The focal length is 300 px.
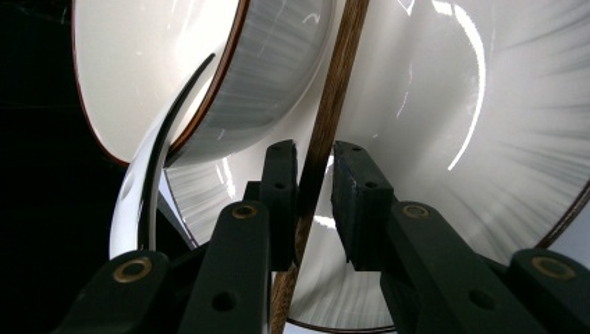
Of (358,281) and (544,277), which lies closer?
(544,277)

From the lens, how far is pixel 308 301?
0.355 ft

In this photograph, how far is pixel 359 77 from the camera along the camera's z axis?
0.378 ft

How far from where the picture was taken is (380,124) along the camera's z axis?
0.112 m

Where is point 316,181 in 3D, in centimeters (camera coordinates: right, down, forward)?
(0.7, 0.5, 9.7)

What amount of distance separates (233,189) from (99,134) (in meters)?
0.068

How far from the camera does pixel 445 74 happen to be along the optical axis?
9.7cm

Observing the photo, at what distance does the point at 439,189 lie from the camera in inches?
3.90

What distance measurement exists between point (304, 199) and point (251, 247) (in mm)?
38

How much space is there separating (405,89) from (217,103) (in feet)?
0.224

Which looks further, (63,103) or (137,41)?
(63,103)

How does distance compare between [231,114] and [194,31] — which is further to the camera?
[194,31]

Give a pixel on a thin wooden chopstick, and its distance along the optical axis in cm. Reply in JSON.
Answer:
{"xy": [327, 131], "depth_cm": 9.5}

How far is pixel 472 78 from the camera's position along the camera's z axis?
0.301ft

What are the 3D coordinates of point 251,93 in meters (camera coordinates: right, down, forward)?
(-0.011, -0.018, 0.075)

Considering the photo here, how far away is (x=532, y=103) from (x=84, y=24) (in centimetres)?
16.0

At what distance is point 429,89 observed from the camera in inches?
3.95

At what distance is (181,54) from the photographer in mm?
137
